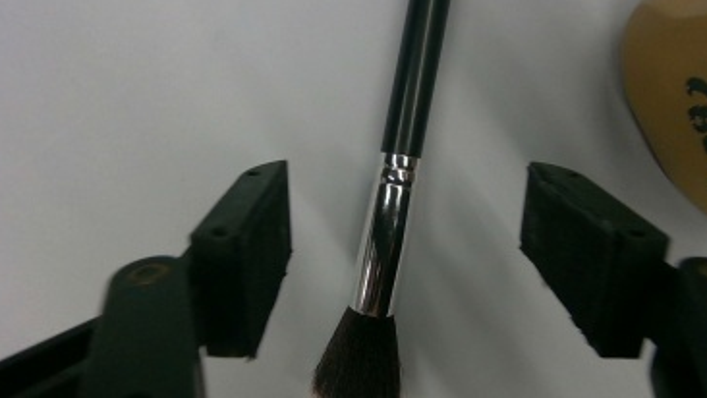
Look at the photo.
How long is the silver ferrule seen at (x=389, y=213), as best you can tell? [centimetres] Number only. 4.5
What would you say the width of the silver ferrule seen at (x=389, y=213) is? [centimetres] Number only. 1.2
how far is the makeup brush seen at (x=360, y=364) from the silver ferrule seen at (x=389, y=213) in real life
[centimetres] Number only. 4.2
